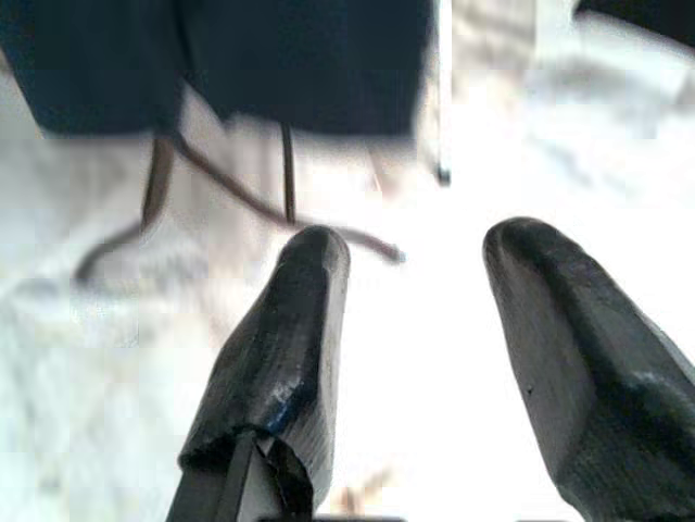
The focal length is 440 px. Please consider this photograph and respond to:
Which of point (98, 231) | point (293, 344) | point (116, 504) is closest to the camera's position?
point (293, 344)

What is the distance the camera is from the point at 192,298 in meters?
0.76

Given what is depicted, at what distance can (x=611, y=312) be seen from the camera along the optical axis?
0.06 m

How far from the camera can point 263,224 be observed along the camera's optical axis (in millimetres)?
834

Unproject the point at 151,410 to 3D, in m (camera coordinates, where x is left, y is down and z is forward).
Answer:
(0.301, 0.233, 0.661)

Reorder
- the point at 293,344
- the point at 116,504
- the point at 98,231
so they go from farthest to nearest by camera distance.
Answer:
the point at 98,231
the point at 116,504
the point at 293,344

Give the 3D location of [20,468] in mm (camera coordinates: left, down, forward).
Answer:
(472, 302, 624)

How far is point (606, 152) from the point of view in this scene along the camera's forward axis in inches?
36.79

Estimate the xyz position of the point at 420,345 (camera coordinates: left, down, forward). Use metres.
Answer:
(-0.121, 0.146, 0.724)

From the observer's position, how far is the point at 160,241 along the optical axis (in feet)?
2.67

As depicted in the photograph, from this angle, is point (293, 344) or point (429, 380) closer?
point (293, 344)

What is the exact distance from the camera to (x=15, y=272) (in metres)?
0.79

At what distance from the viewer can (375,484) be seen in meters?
0.62

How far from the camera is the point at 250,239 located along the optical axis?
0.82m

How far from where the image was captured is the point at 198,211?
2.769ft

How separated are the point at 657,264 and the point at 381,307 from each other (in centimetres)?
52.7

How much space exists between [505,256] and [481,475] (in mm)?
639

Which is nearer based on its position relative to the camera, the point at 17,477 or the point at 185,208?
the point at 17,477

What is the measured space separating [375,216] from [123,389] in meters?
0.53

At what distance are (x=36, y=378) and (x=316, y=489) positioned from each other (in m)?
0.81

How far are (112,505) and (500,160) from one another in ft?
2.99

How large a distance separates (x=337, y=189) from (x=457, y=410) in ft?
1.54
